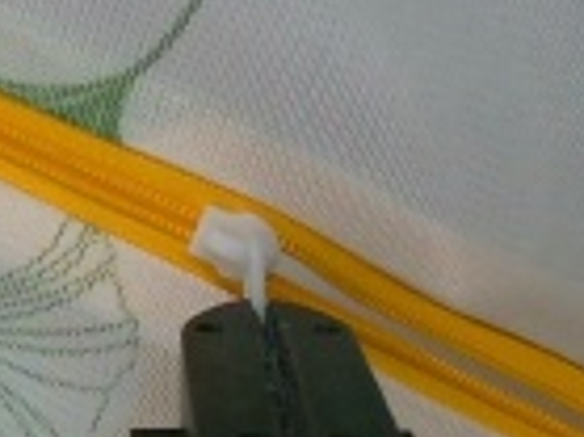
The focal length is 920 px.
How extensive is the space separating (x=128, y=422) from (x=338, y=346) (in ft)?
0.20

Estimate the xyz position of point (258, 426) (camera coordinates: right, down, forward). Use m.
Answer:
(-0.003, 0.019, 0.082)

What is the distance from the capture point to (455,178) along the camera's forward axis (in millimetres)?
144

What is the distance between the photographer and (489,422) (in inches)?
5.20

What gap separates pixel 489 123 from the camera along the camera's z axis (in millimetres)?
153

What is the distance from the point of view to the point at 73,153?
0.527ft

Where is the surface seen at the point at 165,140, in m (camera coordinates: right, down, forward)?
(-0.022, -0.013, 0.161)

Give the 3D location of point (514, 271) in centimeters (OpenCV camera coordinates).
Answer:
(3.1, 0.8, 13.2)

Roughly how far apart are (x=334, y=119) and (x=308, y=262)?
26 millimetres

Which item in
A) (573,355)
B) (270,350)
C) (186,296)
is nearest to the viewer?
(270,350)

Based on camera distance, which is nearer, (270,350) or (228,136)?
(270,350)

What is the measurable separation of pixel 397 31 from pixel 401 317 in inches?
1.94

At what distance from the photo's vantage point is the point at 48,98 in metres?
0.16

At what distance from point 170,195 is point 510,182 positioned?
0.180ft

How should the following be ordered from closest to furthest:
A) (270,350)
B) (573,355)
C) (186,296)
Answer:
(270,350)
(573,355)
(186,296)

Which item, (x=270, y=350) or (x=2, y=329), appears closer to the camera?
(x=270, y=350)

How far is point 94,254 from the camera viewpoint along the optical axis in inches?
6.10

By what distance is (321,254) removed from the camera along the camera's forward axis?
0.14 meters

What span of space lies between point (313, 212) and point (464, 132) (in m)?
0.03

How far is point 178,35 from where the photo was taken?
0.534 ft

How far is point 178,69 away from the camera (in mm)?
162

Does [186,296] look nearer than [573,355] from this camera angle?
No

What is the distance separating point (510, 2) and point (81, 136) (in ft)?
0.24
